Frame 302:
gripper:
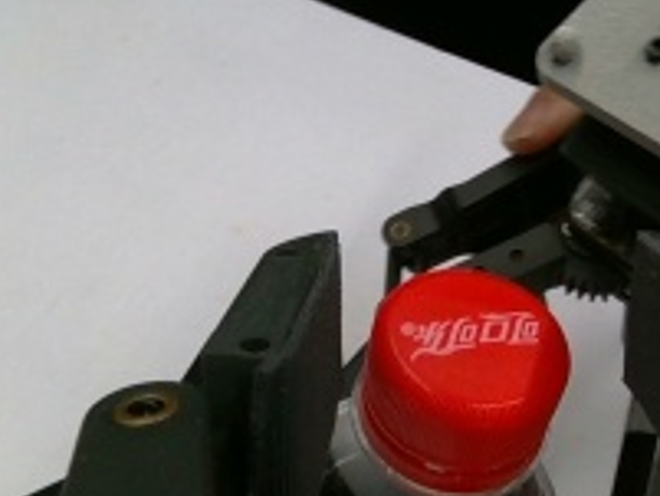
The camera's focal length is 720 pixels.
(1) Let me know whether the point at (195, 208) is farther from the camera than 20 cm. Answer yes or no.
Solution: yes
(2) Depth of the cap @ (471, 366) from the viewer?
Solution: approximately 9.4 cm
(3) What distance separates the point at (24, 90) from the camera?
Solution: approximately 44.4 cm
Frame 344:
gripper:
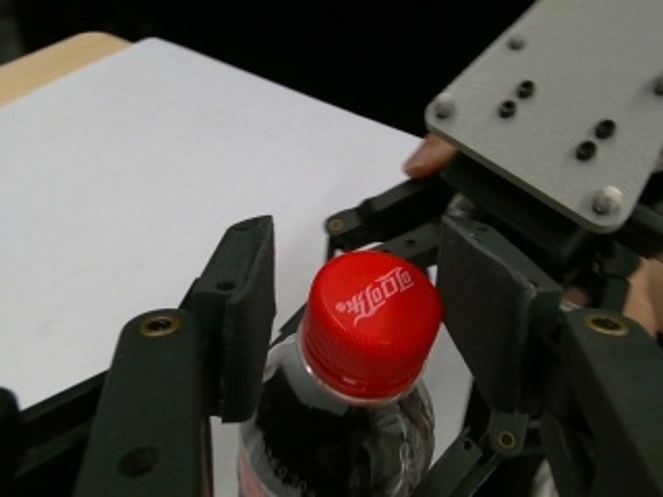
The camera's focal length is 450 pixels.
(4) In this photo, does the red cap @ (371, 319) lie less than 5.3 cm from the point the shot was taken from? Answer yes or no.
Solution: no
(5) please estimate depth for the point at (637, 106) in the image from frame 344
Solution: approximately 11.3 cm
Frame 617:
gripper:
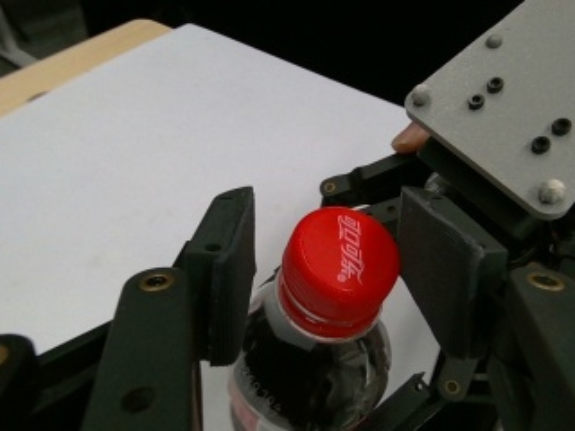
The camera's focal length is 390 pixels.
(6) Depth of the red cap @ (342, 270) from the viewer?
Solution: approximately 10.5 cm
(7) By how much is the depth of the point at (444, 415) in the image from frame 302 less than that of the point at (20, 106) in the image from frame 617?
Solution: 36.7 cm
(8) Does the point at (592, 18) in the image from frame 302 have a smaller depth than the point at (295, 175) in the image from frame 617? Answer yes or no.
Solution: yes
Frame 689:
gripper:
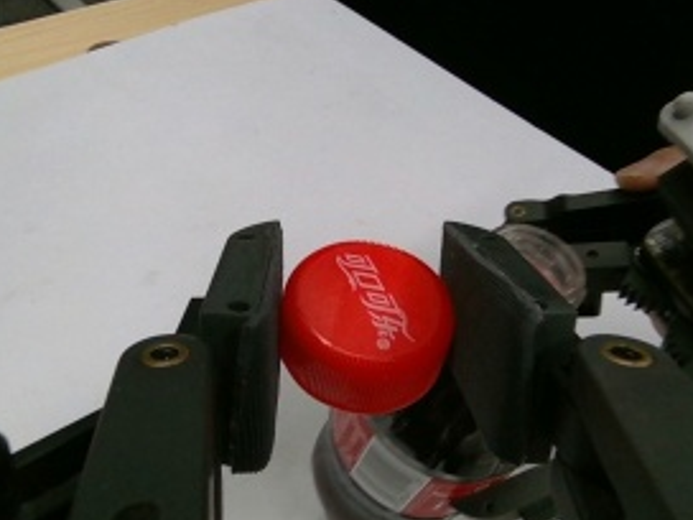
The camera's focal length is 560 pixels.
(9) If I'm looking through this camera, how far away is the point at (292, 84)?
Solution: approximately 47.9 cm
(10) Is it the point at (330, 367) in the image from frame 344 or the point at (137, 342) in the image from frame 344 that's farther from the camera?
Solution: the point at (330, 367) in the image from frame 344
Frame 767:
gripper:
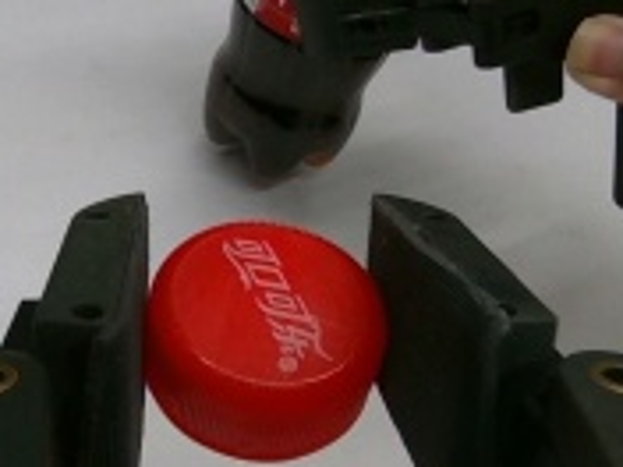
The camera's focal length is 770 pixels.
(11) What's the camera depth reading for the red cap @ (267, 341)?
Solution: approximately 9.5 cm
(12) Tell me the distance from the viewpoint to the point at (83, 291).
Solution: approximately 8.3 cm
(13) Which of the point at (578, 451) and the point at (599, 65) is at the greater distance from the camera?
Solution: the point at (599, 65)
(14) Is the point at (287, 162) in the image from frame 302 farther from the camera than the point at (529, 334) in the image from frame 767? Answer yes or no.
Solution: yes
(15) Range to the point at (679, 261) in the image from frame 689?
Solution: approximately 17.8 cm
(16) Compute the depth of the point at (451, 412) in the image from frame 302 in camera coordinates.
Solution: approximately 9.0 cm
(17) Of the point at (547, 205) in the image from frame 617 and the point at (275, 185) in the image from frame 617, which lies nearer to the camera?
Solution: the point at (547, 205) in the image from frame 617
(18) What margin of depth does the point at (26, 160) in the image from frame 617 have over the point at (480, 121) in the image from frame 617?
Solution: approximately 26.7 cm
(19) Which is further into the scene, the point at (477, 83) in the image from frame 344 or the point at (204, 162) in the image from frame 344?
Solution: the point at (204, 162) in the image from frame 344
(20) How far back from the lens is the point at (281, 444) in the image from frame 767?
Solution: approximately 9.4 cm
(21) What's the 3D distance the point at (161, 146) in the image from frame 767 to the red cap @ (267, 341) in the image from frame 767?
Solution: approximately 24.0 cm
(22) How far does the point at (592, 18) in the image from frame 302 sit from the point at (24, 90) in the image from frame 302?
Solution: approximately 39.0 cm
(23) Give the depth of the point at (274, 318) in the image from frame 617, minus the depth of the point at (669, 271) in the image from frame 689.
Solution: -5.4 cm
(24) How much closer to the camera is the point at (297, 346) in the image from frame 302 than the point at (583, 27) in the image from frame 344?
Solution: 4.2 cm
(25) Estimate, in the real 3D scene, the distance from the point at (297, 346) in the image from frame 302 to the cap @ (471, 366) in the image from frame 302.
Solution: approximately 2.6 cm
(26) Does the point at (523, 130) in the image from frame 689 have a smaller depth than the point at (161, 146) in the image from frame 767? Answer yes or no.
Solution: no
